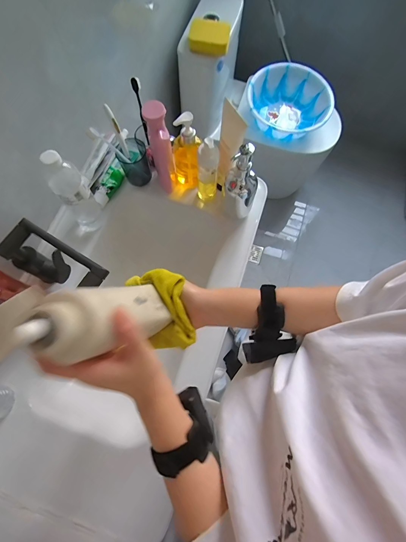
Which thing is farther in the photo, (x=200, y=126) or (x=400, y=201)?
(x=400, y=201)

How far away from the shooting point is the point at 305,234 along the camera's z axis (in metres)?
1.487

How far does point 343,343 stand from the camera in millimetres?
287

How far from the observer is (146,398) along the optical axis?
0.298 metres

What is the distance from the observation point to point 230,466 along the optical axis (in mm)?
297

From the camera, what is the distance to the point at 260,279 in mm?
1439

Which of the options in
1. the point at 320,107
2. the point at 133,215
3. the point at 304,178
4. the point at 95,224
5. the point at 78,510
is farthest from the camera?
the point at 304,178

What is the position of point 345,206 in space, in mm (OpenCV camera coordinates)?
(719, -325, 1430)

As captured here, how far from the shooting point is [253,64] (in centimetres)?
119.0

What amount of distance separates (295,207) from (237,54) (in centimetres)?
72.5

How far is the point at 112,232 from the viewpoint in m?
0.886

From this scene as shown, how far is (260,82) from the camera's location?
1132 mm

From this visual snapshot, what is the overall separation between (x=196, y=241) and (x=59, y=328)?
71.3 cm

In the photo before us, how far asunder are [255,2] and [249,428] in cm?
132.5

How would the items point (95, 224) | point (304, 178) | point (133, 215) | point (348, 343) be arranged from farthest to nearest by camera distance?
point (304, 178)
point (133, 215)
point (95, 224)
point (348, 343)

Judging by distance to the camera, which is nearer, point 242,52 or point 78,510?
point 78,510

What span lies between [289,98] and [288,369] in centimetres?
122.4

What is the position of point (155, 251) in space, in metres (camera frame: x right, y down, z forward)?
(-0.157, -0.065, 0.947)

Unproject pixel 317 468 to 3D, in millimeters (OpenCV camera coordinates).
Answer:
(87, 150, 215)

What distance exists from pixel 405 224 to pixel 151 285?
4.881ft

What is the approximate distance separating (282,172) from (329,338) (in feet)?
3.869

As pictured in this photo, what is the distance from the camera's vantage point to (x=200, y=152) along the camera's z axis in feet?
1.841

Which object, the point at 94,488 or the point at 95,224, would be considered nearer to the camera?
the point at 94,488
